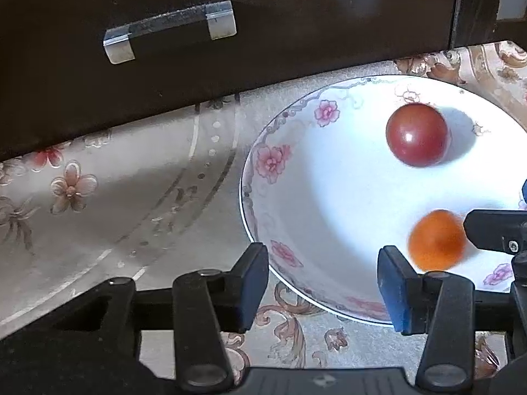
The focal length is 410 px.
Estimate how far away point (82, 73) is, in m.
0.258
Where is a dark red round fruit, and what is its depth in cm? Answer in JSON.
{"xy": [416, 132], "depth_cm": 25.0}
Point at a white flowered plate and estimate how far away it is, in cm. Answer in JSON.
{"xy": [327, 194], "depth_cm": 25.9}
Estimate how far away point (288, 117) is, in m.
0.274
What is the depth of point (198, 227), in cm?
25.3
